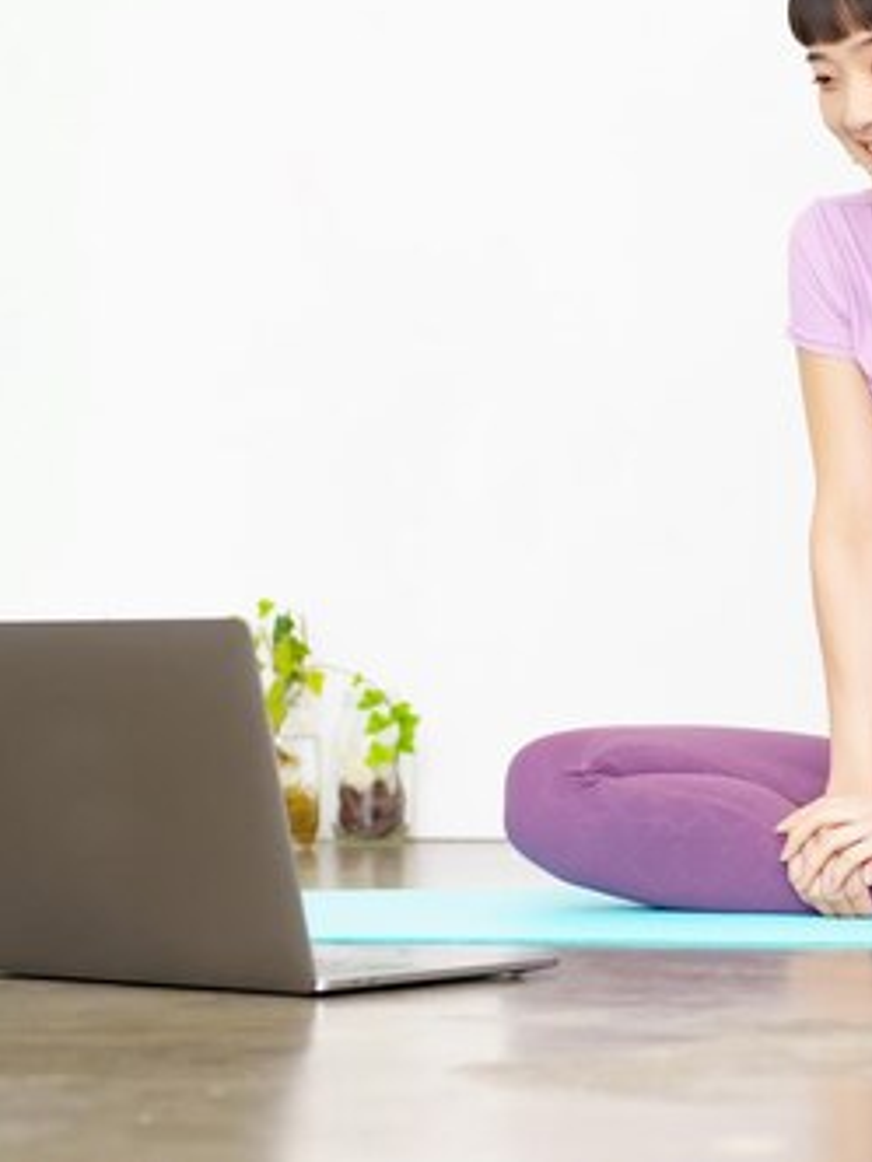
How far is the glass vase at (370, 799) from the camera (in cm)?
453.1
